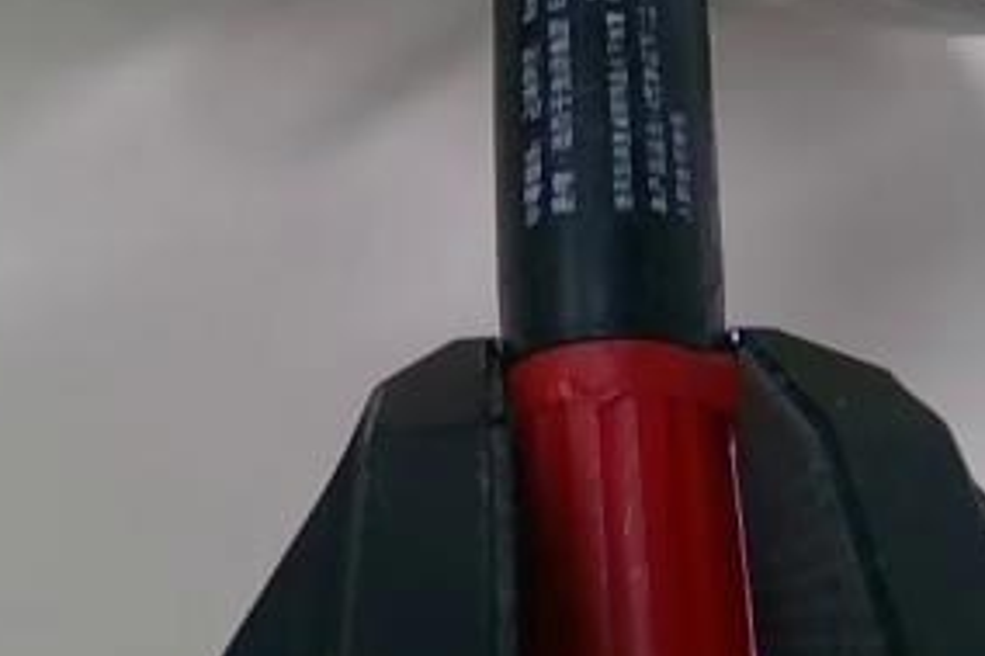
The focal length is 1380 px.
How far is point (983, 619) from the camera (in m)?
0.065
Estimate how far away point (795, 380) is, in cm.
8.6
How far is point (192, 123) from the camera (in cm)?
23.3
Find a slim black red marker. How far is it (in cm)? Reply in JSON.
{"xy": [608, 189], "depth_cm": 9.5}
